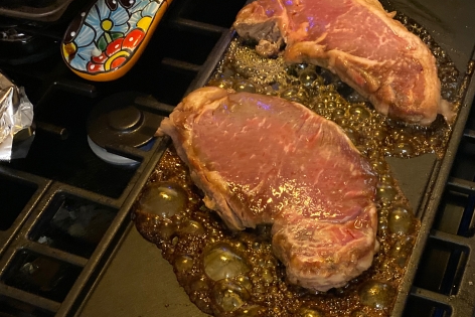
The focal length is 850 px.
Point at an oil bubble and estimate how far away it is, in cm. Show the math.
Location: (163, 199)
Edge pixels: (138, 202), (186, 197)
Size in the image = √((186 − 138)² + (202 − 197)²) = 48 px
Actual size ≈ 3.8 cm
Depth = focal length × actual size / size in the image = 850 × 3.8 / 48 = 67.3 cm
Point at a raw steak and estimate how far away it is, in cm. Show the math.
Location: (281, 180)
Edge pixels: (186, 98), (371, 259)
Size in the image = √((371 − 186)² + (259 − 98)²) = 245 px
Actual size ≈ 19.3 cm
Depth = focal length × actual size / size in the image = 850 × 19.3 / 245 = 67.0 cm
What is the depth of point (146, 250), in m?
0.665
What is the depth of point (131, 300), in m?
0.646
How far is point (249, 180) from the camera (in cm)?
67.3
